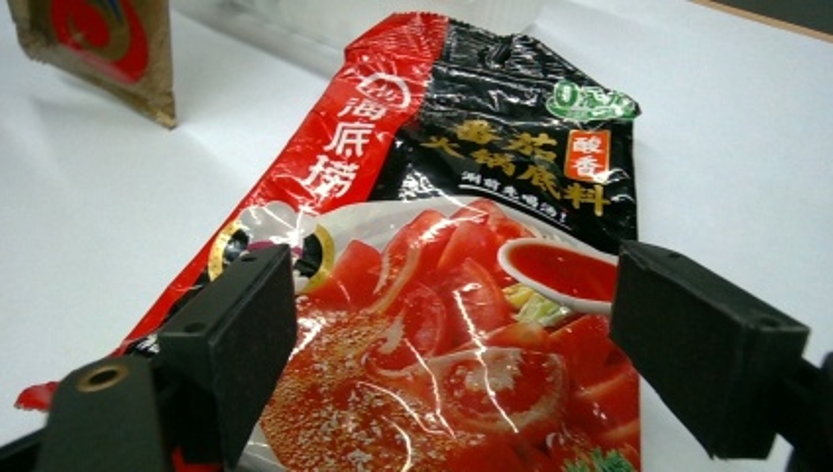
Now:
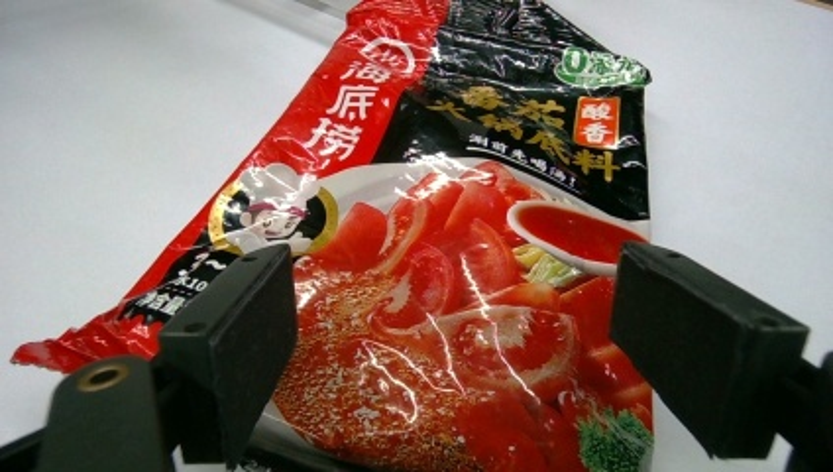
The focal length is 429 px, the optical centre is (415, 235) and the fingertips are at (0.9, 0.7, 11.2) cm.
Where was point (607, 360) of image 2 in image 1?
[596, 399]
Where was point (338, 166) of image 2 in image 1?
[335, 203]
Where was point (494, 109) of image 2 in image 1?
[487, 143]
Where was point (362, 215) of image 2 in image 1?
[358, 253]
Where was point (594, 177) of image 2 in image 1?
[584, 211]
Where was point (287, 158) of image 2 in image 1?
[285, 196]
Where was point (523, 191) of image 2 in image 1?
[514, 229]
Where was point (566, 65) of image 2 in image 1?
[558, 99]
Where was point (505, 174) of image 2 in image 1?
[497, 211]
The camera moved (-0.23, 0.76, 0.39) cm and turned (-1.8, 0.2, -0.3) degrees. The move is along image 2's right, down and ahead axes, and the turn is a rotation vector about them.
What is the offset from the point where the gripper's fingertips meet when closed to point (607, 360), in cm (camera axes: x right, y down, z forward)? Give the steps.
In image 1: (596, 399)
Lens distortion: small
Corrected for the turn = (596, 399) rotated by (1.8, -0.2, 0.3) degrees = (591, 384)
Shift in y = 384 − 360 = 24 px
Pixels from centre = 384 − 235 = 149 px
Depth = (focal length × move down − pixels from centre × move ahead) / shift = (429 × 0.76 − 149 × 0.39) / 24 = (326.04 − 58.11) / 24 = 267.93 / 24 = 11.2 cm
Right of the camera = (x − centre x) × depth / focal length = (607 − 415) × 11.2 / 429 = 5.0 cm
Down from the camera = (y − centre y) × depth / focal length = (360 − 235) × 11.2 / 429 = 3.3 cm
Offset = (right, down, depth) − fingertips = (5.0, 3.3, 11.2) − (0.9, 0.7, 11.2) = (4.1, 2.6, 0.0) cm
Between the fingers? no
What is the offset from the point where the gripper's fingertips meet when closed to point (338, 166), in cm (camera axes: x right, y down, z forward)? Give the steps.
In image 1: (335, 203)
Lens distortion: small
Corrected for the turn = (335, 203) rotated by (1.8, -0.2, 0.3) degrees = (333, 189)
Shift in y = 189 − 166 = 23 px
Pixels from centre = 189 − 235 = -46 px
Depth = (focal length × move down − pixels from centre × move ahead) / shift = (429 × 0.76 − (-46) × 0.39) / 23 = (326.04 − (-17.94)) / 23 = 343.98 / 23 = 15.0 cm
Right of the camera = (x − centre x) × depth / focal length = (338 − 415) × 15.0 / 429 = -2.7 cm
Down from the camera = (y − centre y) × depth / focal length = (166 − 235) × 15.0 / 429 = -2.4 cm
Offset = (right, down, depth) − fingertips = (-2.7, -2.4, 15.0) − (0.9, 0.7, 11.2) = (-3.6, -3.1, 3.8) cm
Between the fingers? no
